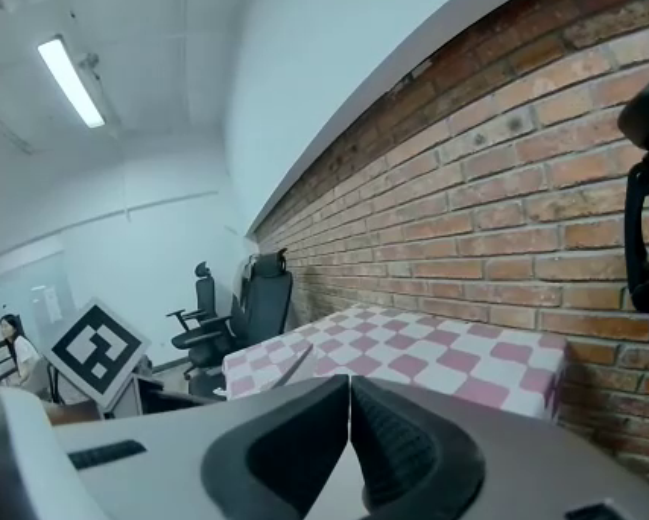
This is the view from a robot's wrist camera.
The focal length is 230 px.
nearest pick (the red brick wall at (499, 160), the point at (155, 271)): red brick wall at (499, 160)
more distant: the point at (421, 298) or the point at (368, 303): point at (368, 303)
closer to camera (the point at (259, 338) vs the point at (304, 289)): point at (259, 338)
